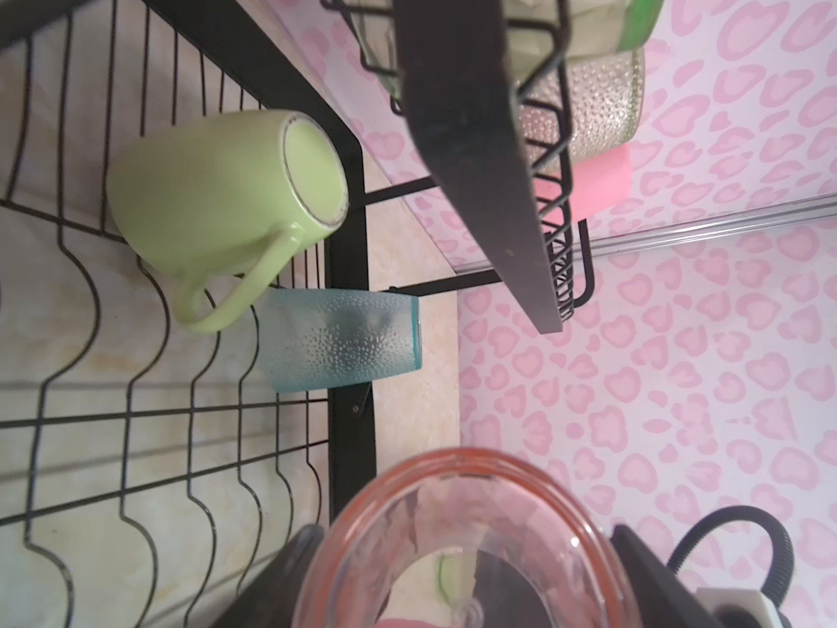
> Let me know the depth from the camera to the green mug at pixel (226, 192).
Roughly 0.189 m from the viewpoint.
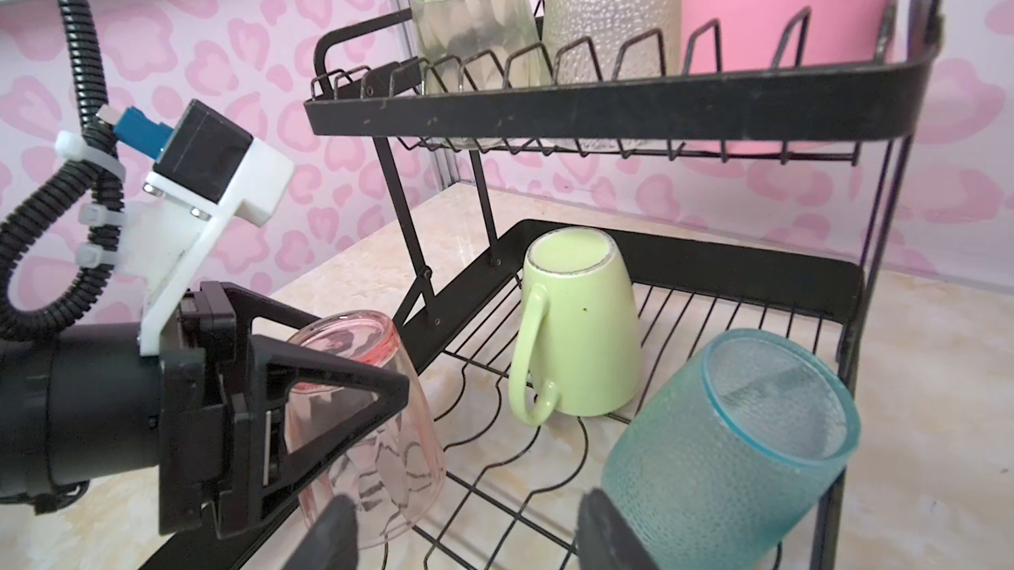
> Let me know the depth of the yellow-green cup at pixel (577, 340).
Roughly 0.286 m from the viewpoint.
